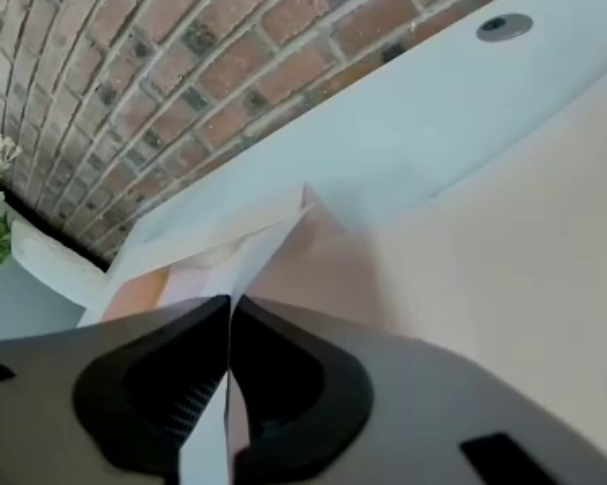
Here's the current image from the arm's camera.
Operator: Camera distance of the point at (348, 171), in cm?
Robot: 21.2 cm
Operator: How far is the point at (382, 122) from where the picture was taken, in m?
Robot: 0.216 m
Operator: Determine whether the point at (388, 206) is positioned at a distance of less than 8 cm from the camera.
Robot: No
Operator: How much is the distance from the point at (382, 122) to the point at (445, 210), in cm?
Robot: 11.8 cm
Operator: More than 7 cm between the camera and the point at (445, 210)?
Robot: Yes
